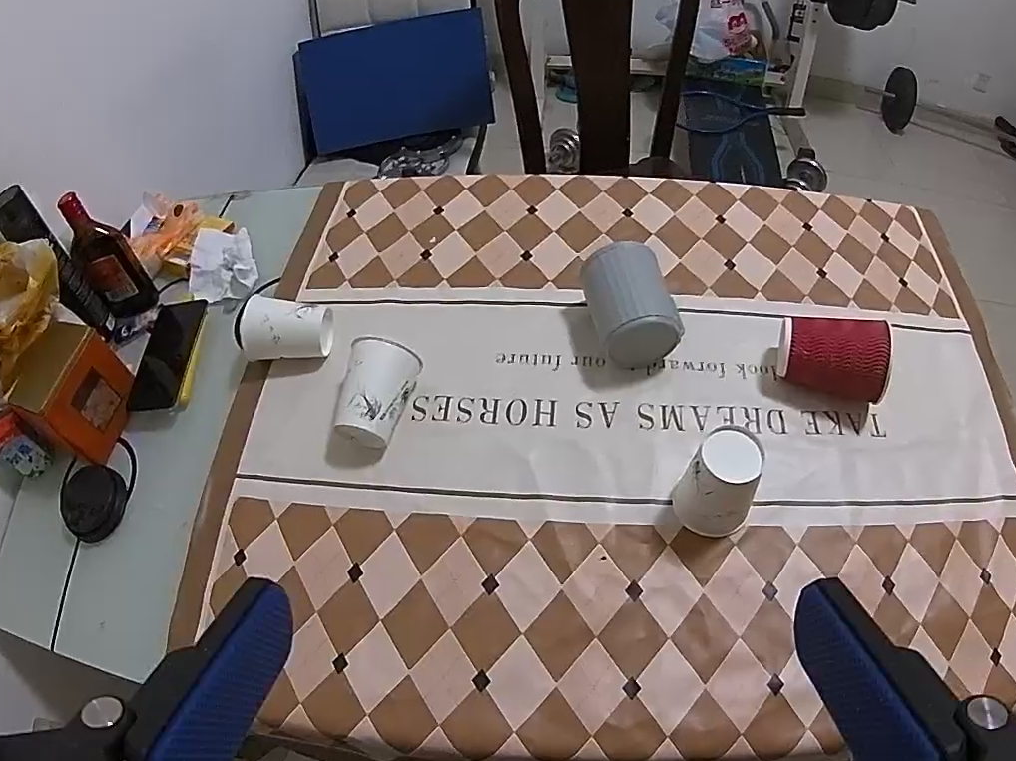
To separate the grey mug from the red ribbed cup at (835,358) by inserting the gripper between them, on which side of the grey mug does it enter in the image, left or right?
Right.
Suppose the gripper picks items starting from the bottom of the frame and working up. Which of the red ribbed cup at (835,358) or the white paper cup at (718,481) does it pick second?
The red ribbed cup.
